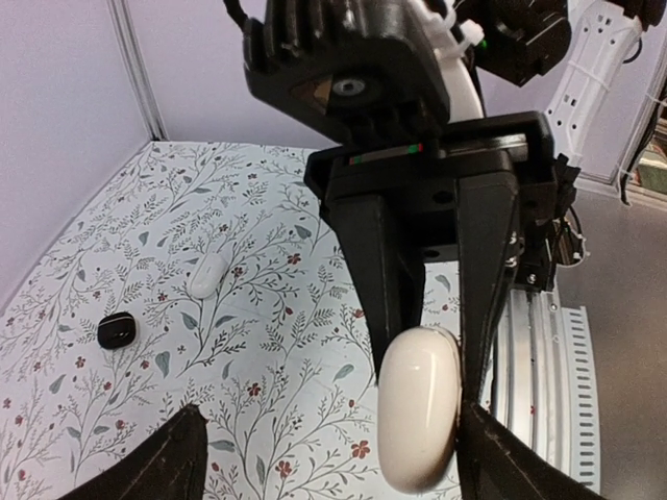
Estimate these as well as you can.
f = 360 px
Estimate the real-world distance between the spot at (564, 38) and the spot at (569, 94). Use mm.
About 200 millimetres.
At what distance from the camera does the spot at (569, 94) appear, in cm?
About 31 centimetres.
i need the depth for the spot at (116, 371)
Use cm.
About 35 centimetres.
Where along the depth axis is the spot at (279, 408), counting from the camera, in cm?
About 32 centimetres.
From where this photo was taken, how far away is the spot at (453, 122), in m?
About 0.12 metres.
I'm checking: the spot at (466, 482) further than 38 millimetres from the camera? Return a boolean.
True
